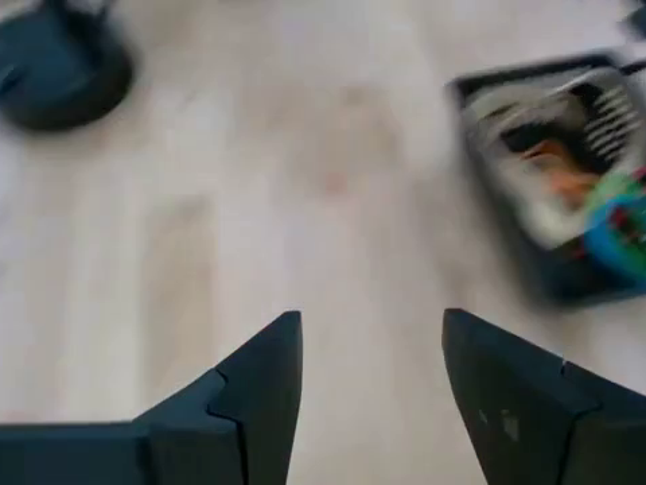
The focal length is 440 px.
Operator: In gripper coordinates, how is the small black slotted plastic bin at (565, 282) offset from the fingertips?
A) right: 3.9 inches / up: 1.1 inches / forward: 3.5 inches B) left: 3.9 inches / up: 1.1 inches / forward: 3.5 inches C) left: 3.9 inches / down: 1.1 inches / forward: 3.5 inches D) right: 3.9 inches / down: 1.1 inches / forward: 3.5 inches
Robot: D
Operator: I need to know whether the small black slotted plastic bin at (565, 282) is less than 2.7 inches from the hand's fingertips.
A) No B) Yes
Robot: A
